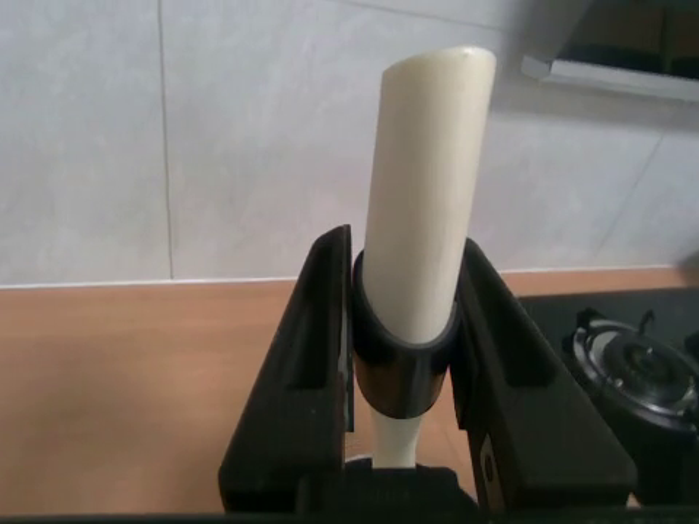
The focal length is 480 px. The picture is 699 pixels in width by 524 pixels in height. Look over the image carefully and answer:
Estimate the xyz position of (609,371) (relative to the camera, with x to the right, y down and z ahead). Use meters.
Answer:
(0.338, 0.143, 0.603)

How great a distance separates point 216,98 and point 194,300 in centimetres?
26.9

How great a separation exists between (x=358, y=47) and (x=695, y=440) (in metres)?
0.616

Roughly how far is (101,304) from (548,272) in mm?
723

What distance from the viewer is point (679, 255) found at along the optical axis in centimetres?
95.7

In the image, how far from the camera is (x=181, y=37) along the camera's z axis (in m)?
0.510

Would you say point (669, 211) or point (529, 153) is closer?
point (529, 153)

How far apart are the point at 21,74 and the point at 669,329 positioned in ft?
3.030

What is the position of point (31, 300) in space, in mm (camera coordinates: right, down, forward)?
(-397, 48, 593)

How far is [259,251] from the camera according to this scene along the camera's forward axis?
2.371 feet

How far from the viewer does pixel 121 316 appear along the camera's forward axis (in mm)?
603

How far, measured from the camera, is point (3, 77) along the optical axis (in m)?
0.492

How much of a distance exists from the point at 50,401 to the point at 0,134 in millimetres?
297

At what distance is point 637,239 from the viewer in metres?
0.877

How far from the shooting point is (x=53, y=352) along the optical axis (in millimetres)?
538

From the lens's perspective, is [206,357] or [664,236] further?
[664,236]

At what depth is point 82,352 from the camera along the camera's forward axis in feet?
1.791

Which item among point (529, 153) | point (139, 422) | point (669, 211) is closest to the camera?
point (139, 422)

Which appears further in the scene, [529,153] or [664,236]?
[664,236]

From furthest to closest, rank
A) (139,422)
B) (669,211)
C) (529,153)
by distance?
(669,211)
(529,153)
(139,422)

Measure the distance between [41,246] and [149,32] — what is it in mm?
318

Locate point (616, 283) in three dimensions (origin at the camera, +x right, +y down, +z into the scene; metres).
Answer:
(0.488, 0.038, 0.849)

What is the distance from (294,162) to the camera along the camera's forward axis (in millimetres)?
640
